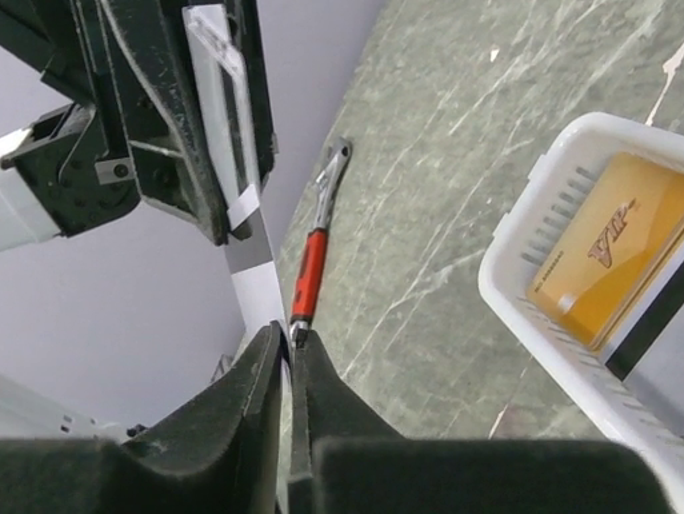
range to the yellow-gold card at (616, 243) ... 28 cm
distance the surface at (354, 15) to the yellow-gold card at (616, 243) ... 60 cm
deeper of the surface at (271, 196) and the surface at (531, 325) ... the surface at (271, 196)
depth at the surface at (198, 390) ... 85 cm
